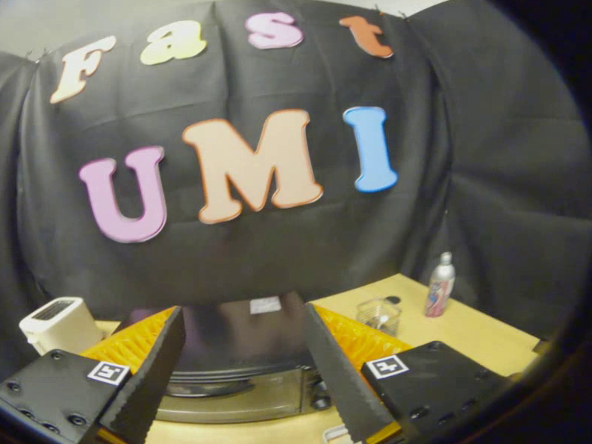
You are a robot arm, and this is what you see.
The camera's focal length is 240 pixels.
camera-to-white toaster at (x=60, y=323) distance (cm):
29.5
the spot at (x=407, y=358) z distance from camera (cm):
7.3
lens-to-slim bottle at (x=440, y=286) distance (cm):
52.1
